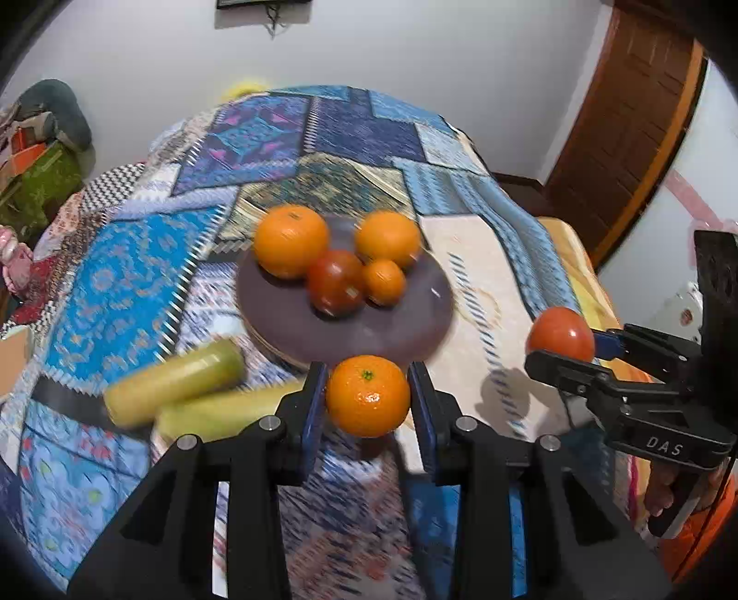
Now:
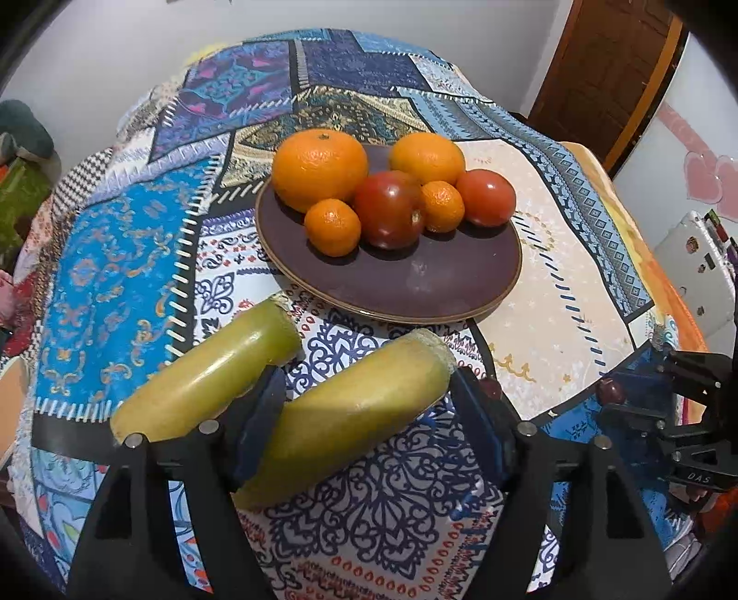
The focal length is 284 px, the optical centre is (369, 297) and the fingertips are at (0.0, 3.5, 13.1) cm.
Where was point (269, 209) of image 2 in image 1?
[247, 267]
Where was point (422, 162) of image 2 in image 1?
[377, 242]
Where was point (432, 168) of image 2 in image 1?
[384, 248]
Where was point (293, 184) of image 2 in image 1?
[266, 251]
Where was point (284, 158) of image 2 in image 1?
[263, 229]
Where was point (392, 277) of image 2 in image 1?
[327, 337]
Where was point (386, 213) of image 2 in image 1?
[326, 286]
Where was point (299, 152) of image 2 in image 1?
[274, 226]
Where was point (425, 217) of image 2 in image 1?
[364, 291]
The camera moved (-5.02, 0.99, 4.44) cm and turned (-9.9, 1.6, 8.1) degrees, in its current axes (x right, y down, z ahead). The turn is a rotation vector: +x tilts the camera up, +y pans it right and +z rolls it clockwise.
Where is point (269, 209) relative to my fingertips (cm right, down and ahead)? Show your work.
Same point in image 1: (247, 267)
Lens distortion: too large to triangulate
Depth by eye: about 17.8 cm
Right of the camera: about -6.8 cm
Down from the camera: about -6.0 cm
From the fingertips = (right, down, depth) - fingertips = (-6.8, -6.0, 17.8) - (0.0, 3.5, 13.1) = (-6.8, -9.5, 4.7) cm
Would the fingertips close on that exact spot? no
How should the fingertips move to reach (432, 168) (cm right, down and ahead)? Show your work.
Same point in image 1: (384, 248)
Lens distortion: too large to triangulate
Depth by eye: about 19.4 cm
Right of the camera: about 4.7 cm
Down from the camera: about -9.7 cm
From the fingertips = (right, down, depth) - fingertips = (4.7, -9.7, 19.4) - (0.0, 3.5, 13.1) = (4.7, -13.2, 6.3) cm
Would the fingertips close on that exact spot? no
